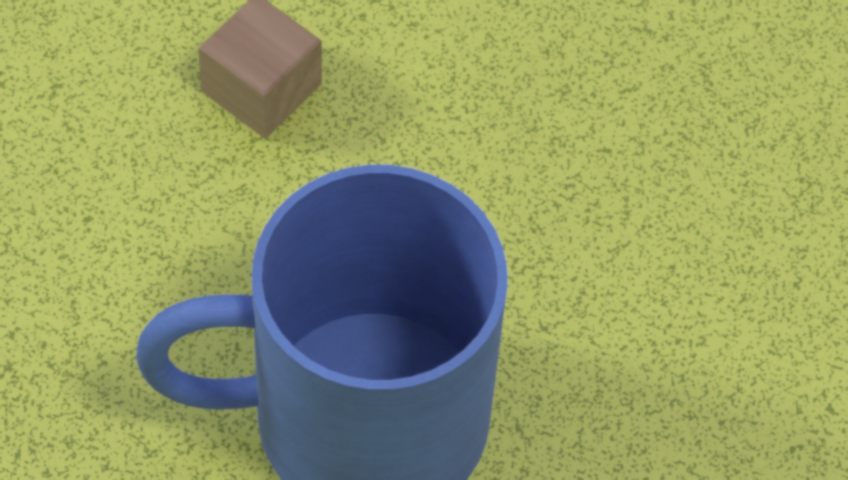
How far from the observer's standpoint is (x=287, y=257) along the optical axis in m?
0.868

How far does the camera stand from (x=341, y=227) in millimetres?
876

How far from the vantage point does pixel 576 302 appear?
941 millimetres

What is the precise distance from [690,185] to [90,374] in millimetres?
216

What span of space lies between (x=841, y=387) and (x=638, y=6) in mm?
163

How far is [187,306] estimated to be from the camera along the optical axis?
84.1 centimetres

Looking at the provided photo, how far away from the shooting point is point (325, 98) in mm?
977

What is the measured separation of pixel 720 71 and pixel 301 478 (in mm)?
221

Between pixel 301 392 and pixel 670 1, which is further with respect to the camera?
pixel 670 1

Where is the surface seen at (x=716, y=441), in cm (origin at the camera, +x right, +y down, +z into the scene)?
(9.6, 6.6, 91.7)

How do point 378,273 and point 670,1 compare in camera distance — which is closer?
point 378,273

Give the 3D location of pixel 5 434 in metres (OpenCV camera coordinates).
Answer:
(-0.136, 0.063, 0.910)

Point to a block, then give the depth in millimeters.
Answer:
(260,66), 947 millimeters

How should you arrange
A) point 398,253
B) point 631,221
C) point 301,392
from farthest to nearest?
point 631,221
point 398,253
point 301,392

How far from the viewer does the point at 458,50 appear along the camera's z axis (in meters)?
0.988

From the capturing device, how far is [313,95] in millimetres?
977

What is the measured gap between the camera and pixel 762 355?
933 millimetres

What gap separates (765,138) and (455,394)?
0.638 feet
